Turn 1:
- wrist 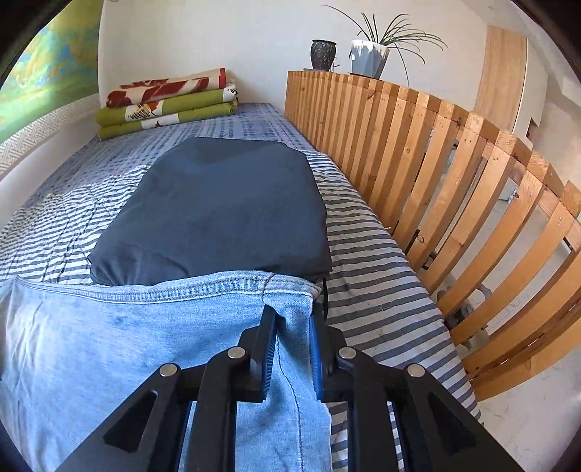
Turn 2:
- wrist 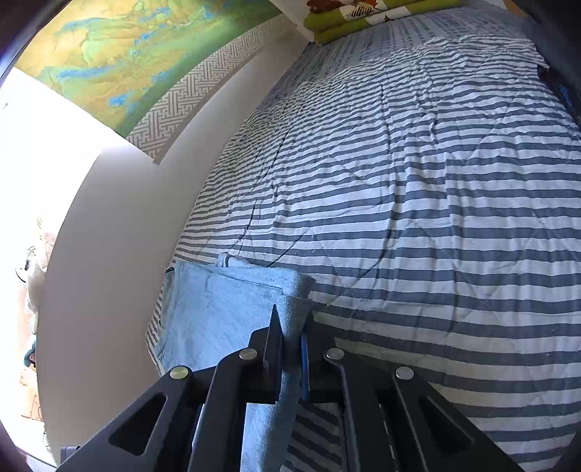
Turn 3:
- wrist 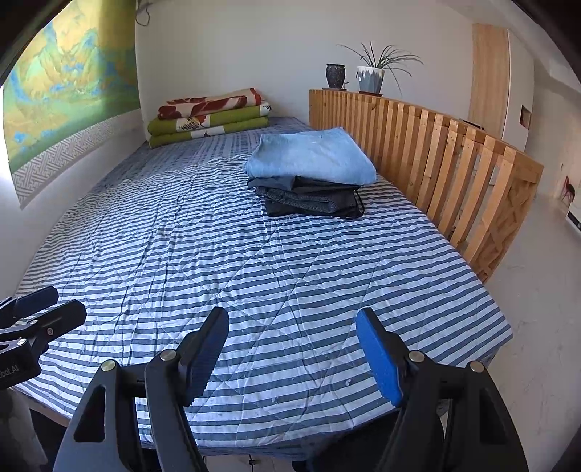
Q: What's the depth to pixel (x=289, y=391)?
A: approximately 0.220 m
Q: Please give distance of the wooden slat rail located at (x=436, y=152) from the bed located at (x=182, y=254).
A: approximately 0.625 m
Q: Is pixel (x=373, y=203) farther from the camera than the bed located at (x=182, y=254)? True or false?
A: true
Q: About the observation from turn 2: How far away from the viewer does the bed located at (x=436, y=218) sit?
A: approximately 0.174 m
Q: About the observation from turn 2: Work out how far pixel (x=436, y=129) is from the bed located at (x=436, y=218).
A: approximately 0.147 m
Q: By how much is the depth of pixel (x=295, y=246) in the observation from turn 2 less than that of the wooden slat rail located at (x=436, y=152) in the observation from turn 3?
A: 0.129 m
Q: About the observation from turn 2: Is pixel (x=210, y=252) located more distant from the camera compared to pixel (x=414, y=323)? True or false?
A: true
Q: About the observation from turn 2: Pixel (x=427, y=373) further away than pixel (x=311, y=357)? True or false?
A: true
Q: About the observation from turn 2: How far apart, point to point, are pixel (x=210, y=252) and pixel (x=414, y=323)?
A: approximately 0.424 m
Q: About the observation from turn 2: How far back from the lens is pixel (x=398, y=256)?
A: approximately 0.189 m
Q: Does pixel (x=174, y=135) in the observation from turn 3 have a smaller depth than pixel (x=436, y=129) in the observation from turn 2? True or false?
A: false
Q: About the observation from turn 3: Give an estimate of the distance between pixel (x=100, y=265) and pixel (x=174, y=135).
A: approximately 1.243 m
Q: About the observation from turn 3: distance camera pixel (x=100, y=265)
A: approximately 0.388 m
